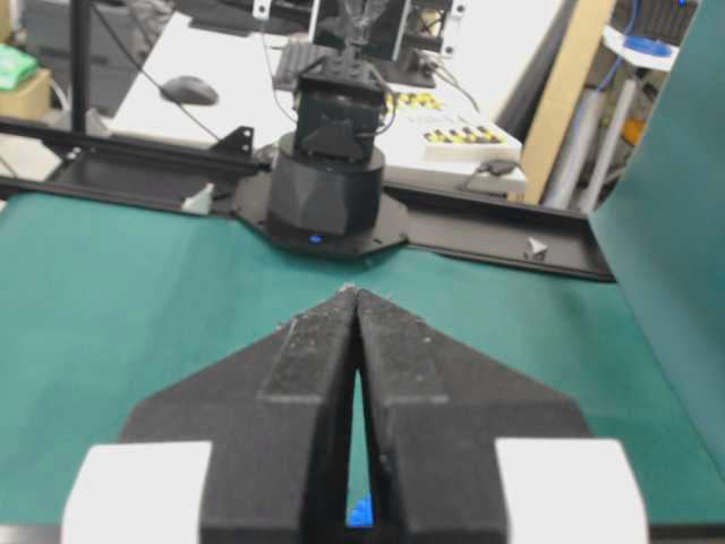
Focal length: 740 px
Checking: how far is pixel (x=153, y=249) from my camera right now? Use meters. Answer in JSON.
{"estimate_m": 0.730}
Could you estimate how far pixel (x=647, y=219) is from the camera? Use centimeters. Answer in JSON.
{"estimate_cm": 70.3}
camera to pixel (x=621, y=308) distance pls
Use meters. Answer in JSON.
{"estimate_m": 0.815}
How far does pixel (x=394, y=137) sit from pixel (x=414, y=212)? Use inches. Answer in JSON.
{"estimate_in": 11.6}
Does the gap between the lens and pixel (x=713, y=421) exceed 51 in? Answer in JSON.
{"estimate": false}
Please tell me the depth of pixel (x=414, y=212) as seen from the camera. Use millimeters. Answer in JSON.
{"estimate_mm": 928}
